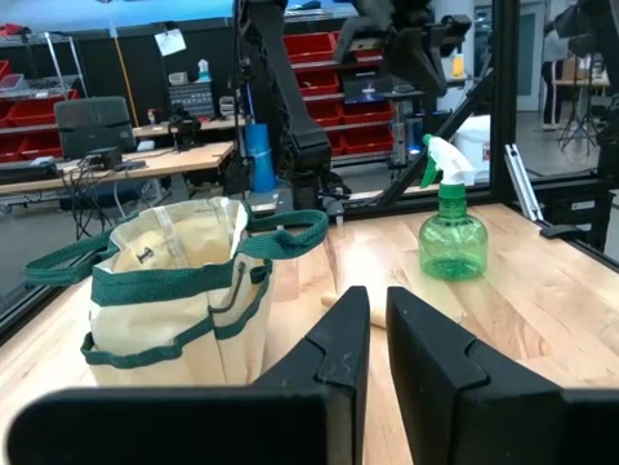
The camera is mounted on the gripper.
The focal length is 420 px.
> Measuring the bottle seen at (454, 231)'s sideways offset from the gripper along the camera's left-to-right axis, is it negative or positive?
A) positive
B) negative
A
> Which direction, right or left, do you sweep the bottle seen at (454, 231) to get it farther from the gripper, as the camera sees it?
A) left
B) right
B
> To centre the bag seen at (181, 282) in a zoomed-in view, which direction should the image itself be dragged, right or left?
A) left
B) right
B
